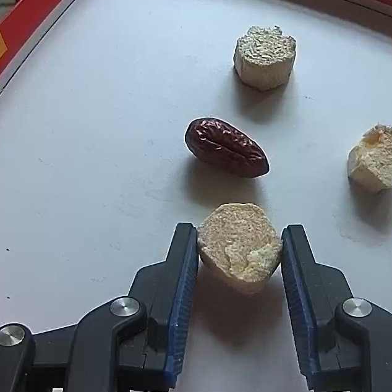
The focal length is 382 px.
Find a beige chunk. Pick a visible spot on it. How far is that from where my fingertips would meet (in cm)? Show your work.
Where the fingertips would meet: at (237, 246), depth ≈ 13.1 cm
Beige chunk: at (240, 253), depth ≈ 11.3 cm
Ahead = object depth - fingertip depth = 11.3 - 13.1 = -1.8 cm
Right of the fingertips ≈ 0.1 cm
Down from the fingertips ≈ -0.2 cm
Total distance = √(ahead² + right² + down²) = √((-1.8)² + 0.1² + (-0.2)²) = 1.8 cm
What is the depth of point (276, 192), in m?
0.146
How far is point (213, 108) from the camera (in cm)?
16.4
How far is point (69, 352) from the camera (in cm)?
6.7
